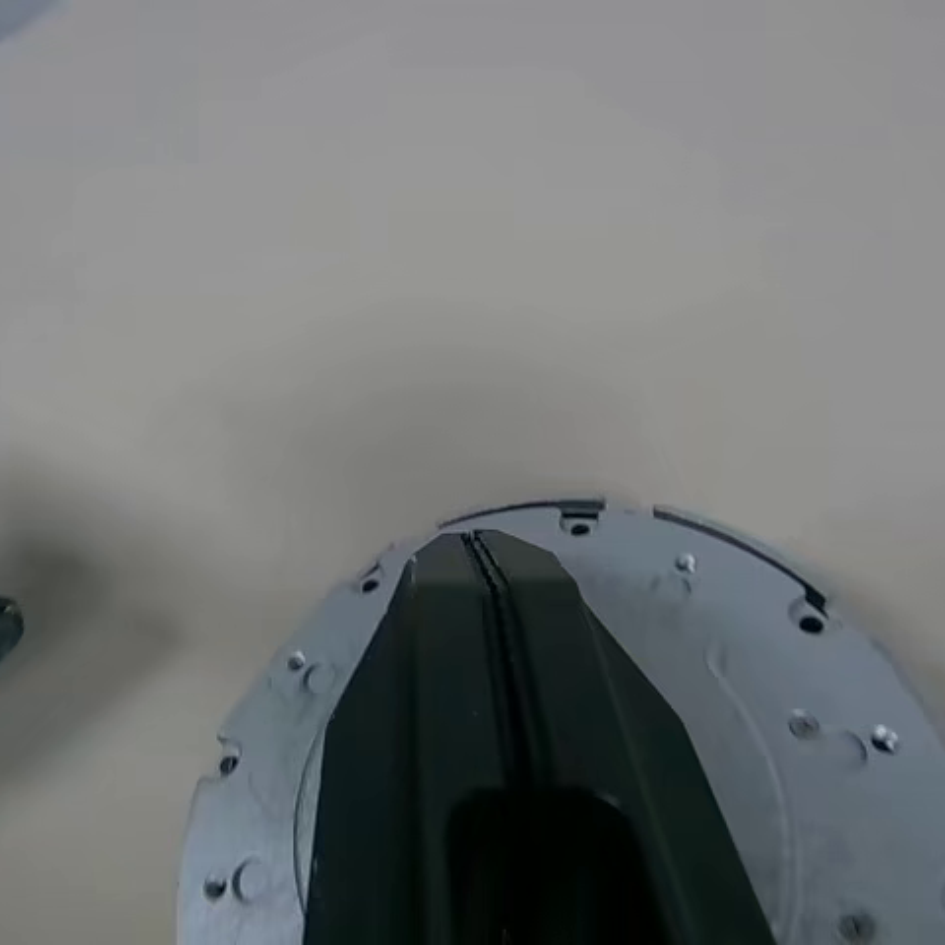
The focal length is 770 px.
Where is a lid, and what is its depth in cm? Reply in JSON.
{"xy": [782, 729], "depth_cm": 8.8}
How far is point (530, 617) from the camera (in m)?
0.07
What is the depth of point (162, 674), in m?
0.16
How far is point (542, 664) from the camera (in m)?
0.07
